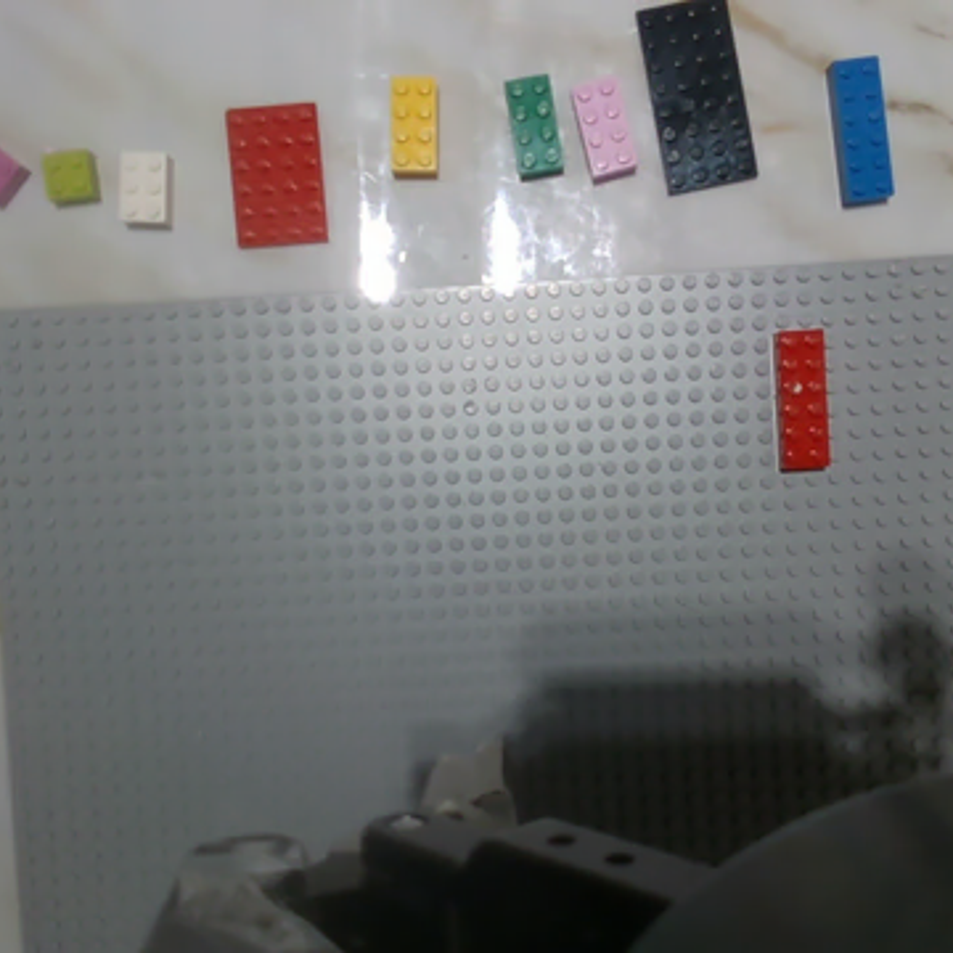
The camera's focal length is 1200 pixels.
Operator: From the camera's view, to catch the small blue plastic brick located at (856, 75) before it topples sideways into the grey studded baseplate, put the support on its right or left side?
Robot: left
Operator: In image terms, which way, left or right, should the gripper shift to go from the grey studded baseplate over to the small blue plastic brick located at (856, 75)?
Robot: right
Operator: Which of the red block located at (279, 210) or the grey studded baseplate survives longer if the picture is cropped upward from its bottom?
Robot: the red block
